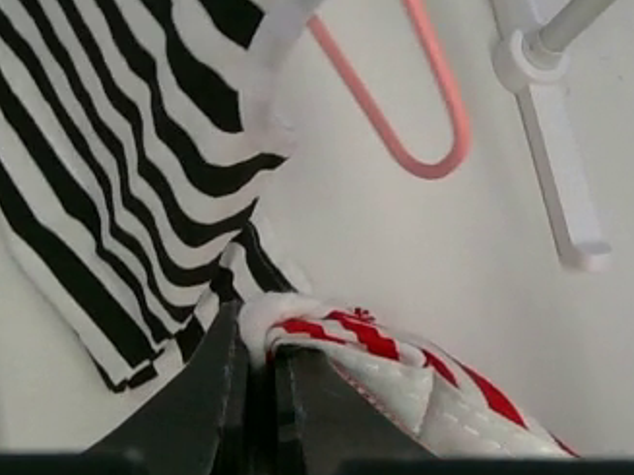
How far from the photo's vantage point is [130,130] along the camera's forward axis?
350 millimetres

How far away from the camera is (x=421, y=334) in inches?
21.76

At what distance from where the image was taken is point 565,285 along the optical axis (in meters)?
0.604

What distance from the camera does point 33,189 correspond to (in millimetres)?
448

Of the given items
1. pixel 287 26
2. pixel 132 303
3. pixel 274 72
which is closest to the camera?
pixel 287 26

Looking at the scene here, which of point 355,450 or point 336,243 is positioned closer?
point 355,450

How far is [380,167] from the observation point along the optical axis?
0.588 m

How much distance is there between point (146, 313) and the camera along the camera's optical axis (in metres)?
0.433

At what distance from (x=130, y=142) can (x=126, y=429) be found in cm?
28.1

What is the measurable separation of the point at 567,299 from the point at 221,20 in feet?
1.424

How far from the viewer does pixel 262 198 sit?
1.801 feet

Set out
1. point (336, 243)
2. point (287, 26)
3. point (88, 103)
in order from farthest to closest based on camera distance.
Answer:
point (336, 243) > point (88, 103) > point (287, 26)

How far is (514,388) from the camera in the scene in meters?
0.562

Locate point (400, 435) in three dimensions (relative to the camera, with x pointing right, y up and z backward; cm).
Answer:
(0.9, -2.3, -8.7)

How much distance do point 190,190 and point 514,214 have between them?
0.364 metres

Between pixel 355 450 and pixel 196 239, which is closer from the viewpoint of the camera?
pixel 355 450

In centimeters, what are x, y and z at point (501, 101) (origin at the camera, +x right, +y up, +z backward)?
(15.5, 11.5, -64.5)

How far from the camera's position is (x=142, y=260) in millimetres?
406

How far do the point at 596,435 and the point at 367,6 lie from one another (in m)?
0.383

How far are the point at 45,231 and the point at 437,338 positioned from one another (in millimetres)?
283

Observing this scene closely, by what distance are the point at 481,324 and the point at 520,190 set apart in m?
0.122

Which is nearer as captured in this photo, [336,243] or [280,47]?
[280,47]

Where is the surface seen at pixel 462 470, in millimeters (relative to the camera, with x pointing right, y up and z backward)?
(8, -13, -41)
